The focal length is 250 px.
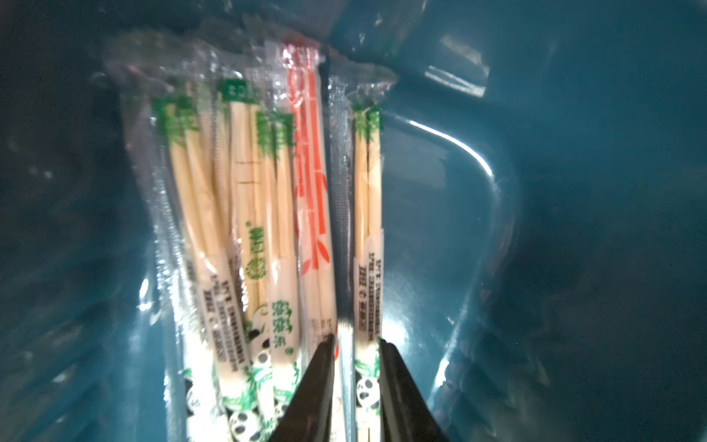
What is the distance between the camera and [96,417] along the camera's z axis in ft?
0.307

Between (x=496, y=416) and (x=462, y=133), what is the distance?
104 mm

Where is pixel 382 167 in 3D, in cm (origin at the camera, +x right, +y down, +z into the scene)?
(1.1, -1.8, 9.3)

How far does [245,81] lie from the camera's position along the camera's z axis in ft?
0.237

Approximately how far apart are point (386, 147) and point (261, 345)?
0.083 meters

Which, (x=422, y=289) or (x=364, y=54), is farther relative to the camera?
(x=422, y=289)

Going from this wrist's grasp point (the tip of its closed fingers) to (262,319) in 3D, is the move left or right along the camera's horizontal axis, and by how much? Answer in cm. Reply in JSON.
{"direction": "left", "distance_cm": 3.3}

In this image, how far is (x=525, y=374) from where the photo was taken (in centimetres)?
9.0

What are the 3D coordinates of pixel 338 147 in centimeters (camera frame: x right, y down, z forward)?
(-0.5, -2.3, 8.7)

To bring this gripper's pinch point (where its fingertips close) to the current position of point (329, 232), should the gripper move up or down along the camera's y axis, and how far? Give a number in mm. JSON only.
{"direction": "up", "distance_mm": 45}

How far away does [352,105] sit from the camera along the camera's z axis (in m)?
0.084

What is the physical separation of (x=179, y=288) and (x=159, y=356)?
3.5 cm

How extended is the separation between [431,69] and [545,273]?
7.7cm

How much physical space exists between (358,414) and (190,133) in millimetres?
121

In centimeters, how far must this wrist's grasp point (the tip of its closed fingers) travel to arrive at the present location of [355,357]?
1.0

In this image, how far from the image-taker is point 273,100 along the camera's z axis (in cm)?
7.4

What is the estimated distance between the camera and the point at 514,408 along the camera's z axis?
91 mm

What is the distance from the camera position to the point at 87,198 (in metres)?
0.072

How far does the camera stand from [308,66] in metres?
0.073

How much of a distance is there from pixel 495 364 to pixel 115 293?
146 millimetres

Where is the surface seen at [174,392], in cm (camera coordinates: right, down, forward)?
(-7.4, 6.8, 10.2)

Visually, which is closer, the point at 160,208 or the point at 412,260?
the point at 160,208

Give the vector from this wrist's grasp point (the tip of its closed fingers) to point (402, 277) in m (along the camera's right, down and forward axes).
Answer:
(0.021, -0.027, 0.009)

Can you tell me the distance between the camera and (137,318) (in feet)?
0.309

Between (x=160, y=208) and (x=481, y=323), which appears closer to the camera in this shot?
(x=160, y=208)
